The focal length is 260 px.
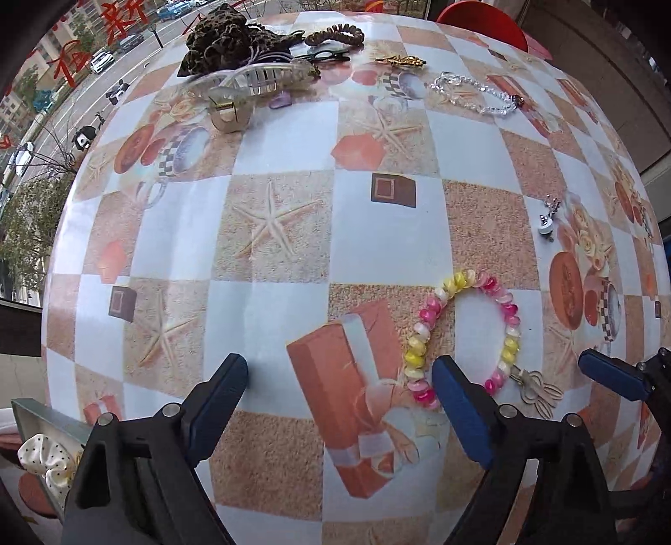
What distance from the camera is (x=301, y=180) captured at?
0.446 feet

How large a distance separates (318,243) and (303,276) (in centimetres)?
1.8

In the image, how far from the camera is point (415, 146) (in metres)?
0.14

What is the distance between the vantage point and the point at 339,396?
0.11m

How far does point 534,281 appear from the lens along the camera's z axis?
124 millimetres

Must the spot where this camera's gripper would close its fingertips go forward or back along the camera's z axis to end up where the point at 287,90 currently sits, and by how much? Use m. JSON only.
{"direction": "forward", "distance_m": 0.022}

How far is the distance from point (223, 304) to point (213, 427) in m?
0.07

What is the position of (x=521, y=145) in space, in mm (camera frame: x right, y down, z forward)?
(146, -114, 146)

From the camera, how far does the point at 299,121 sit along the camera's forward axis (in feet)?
0.48

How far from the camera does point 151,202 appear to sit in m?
0.13

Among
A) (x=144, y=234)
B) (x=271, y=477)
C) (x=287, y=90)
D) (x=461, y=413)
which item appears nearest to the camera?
(x=461, y=413)

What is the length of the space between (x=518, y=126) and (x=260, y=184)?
21.7cm

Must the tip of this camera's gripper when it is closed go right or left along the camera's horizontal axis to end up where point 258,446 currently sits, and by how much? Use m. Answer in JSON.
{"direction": "left", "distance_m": 0.040}

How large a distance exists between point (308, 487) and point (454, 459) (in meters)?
0.08

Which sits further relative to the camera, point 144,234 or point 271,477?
point 144,234

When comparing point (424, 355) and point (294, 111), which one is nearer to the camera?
point (424, 355)

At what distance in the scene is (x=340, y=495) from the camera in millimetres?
103

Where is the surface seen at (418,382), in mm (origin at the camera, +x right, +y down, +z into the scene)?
(37, 44, 110)

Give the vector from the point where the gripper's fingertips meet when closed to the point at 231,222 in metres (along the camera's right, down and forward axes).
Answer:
(-0.059, -0.070, 0.001)

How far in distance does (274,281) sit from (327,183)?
0.201 feet

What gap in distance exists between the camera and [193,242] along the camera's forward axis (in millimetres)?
129

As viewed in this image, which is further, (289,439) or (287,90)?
(287,90)

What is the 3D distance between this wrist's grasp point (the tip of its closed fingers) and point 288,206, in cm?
8.2

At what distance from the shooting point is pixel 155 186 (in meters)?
0.14

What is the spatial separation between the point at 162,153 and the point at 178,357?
0.481ft

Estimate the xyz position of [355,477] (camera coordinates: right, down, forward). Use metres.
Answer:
(0.008, 0.096, 0.105)

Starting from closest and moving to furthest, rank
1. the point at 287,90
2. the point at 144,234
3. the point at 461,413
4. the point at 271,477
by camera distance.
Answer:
the point at 461,413, the point at 271,477, the point at 144,234, the point at 287,90
